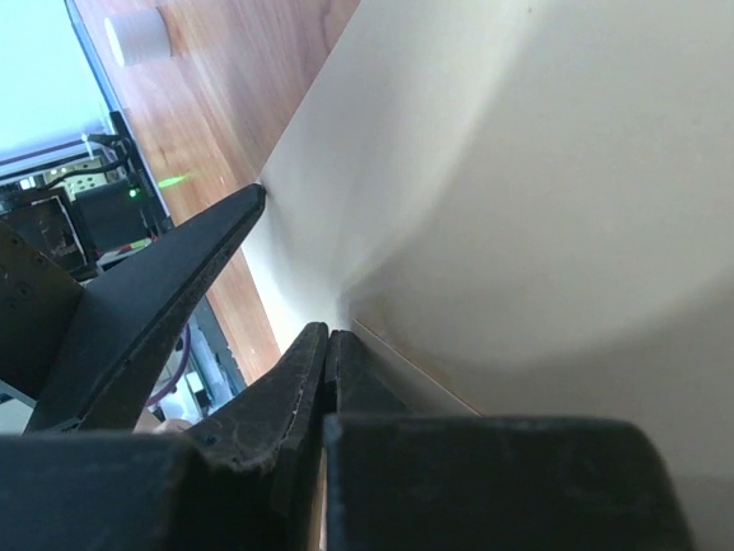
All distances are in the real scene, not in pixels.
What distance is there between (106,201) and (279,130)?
0.43m

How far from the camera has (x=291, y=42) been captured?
0.12 m

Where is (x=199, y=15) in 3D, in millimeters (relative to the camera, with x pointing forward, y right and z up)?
(171, -54, 83)

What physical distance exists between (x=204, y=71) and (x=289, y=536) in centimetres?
16.9

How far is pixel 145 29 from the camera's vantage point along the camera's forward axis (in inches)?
8.55

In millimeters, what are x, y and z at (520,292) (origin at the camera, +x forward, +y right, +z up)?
(79, 22, -2)

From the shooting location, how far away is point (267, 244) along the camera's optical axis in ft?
0.65

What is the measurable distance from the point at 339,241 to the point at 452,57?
0.07 m

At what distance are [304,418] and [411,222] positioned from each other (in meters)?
0.04

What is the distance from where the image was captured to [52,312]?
0.18 m

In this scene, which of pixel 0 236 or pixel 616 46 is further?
pixel 0 236

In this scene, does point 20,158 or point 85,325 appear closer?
point 85,325

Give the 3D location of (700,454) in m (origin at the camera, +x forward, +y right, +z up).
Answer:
(0.062, 0.037, -0.020)

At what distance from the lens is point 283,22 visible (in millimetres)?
117

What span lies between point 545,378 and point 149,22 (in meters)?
0.21

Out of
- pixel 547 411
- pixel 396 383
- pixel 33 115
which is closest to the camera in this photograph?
pixel 547 411

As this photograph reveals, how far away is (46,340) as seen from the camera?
173mm

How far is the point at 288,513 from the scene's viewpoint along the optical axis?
6.3 centimetres

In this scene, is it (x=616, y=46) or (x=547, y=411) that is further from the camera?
(x=547, y=411)

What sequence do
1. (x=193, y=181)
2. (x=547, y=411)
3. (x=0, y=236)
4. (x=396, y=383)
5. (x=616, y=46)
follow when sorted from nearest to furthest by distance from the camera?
1. (x=616, y=46)
2. (x=547, y=411)
3. (x=396, y=383)
4. (x=0, y=236)
5. (x=193, y=181)

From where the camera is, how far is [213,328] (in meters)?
0.48

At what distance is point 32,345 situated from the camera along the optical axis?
6.60 inches

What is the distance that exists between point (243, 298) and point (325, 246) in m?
0.17
